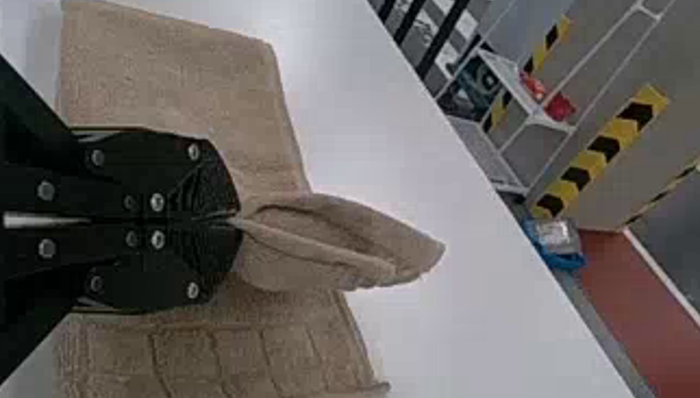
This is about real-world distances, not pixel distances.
The distance from point column 505, row 44 to point column 598, row 81 is 668 millimetres.
The camera sees point column 505, row 44 at a depth of 2582 millimetres.
The distance from the camera to point column 322, row 96 is 534 millimetres.
Of the two, point column 568, row 96 and point column 222, row 301, the one nearest the camera is point column 222, row 301.
A straight line from point column 568, row 96 to point column 159, row 379 would be 2340 millimetres long.
In this photo, of point column 159, row 379 and point column 598, row 81, the more distant one is point column 598, row 81.
